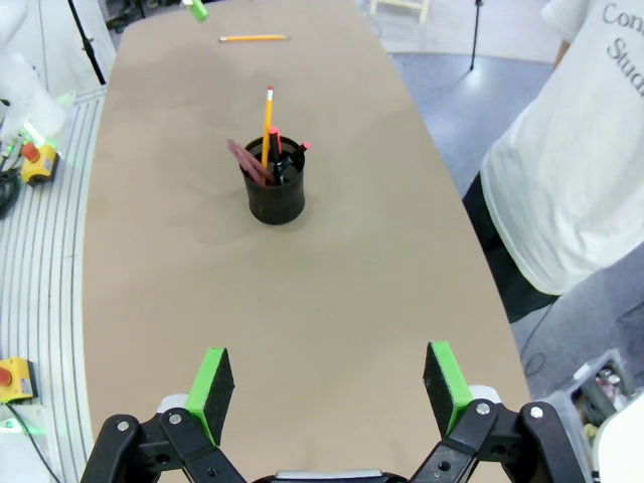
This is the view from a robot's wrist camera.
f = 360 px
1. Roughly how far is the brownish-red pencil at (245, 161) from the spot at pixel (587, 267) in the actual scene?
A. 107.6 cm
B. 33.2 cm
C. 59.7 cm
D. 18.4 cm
C. 59.7 cm
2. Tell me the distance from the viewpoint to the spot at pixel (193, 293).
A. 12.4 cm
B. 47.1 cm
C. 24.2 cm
B. 47.1 cm
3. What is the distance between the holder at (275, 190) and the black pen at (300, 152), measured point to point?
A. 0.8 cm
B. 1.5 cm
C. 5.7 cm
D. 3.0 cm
C. 5.7 cm
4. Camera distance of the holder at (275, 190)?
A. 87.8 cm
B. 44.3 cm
B. 44.3 cm
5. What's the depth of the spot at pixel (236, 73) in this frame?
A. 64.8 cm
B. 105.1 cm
A. 64.8 cm
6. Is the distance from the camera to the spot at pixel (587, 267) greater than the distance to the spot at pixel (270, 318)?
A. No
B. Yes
B. Yes
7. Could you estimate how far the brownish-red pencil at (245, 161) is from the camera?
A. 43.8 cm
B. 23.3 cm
A. 43.8 cm
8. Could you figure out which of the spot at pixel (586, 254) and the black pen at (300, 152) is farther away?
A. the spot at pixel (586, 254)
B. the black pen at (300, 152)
A. the spot at pixel (586, 254)
